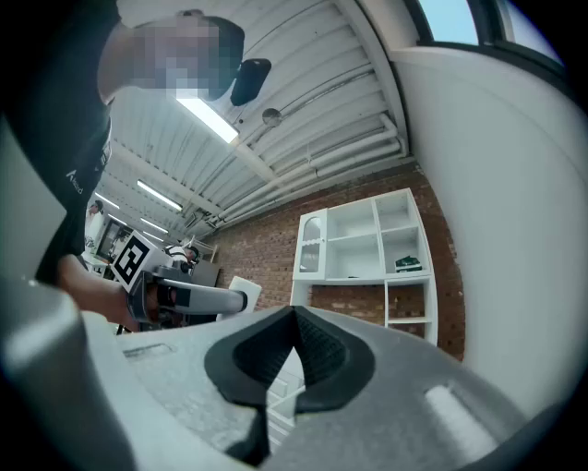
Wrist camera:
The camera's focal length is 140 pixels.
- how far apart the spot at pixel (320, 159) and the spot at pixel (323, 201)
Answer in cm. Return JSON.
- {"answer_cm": 59.2}
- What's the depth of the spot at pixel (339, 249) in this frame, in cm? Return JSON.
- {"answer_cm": 130.5}
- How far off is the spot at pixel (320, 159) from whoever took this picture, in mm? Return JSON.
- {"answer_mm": 1530}
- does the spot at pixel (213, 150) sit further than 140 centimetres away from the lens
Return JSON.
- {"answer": true}
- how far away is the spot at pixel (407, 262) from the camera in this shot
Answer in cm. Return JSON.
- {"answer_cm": 74.3}
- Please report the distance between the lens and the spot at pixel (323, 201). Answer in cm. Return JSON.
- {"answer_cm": 191.8}
